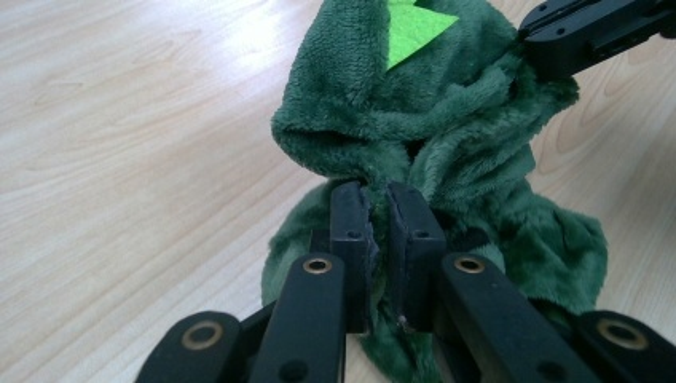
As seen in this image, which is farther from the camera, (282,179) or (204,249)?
(282,179)

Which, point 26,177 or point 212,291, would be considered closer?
point 212,291

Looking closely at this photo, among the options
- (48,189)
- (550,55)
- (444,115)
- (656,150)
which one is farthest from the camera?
(656,150)

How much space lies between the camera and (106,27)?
0.929 ft

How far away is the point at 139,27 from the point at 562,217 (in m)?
0.337

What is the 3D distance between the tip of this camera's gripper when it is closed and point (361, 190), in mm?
17

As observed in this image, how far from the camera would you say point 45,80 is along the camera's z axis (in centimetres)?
24.9

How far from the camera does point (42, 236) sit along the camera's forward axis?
0.192 meters

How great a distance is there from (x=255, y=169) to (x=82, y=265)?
108 mm

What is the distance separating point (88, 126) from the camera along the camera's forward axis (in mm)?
231

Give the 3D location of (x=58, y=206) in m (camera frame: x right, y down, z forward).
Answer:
(-0.164, 0.009, 0.201)

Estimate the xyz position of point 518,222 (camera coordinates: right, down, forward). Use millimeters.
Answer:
(85, 14, 162)

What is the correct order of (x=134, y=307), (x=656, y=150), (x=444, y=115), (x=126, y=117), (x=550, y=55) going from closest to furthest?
(x=444, y=115), (x=550, y=55), (x=134, y=307), (x=126, y=117), (x=656, y=150)

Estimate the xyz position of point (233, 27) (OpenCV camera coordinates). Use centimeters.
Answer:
(-9.0, -14.0, 29.5)

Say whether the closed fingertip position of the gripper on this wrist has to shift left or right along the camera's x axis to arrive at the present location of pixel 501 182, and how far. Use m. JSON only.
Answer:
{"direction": "right", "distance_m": 0.053}

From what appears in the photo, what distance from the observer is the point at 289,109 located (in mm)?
97

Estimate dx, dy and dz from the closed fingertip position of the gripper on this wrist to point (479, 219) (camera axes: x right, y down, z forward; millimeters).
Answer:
(51, 4, 35)

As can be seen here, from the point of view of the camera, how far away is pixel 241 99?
0.834 feet

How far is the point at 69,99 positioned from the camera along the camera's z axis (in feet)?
0.794

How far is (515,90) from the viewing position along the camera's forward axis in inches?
5.35

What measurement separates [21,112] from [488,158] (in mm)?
293

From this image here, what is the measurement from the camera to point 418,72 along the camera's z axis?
102 millimetres

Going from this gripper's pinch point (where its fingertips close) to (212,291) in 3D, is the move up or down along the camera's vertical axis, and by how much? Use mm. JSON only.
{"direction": "down", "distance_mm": 46}

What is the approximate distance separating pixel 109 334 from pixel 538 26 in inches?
9.48

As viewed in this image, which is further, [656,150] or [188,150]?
[656,150]

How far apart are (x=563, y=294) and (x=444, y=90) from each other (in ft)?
0.348

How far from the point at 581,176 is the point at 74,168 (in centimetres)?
33.8
